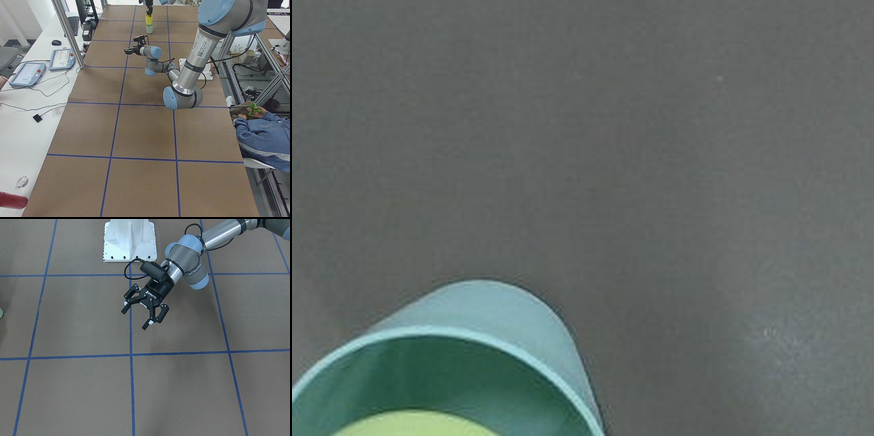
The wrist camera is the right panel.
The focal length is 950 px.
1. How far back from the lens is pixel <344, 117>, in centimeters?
About 27.6 centimeters from the camera.
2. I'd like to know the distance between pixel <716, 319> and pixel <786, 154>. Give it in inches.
Looks like 2.0 inches.
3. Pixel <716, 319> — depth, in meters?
I'd estimate 0.285 meters.
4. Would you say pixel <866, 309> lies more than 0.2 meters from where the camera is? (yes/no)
Yes.
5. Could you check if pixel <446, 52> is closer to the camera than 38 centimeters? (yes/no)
Yes.
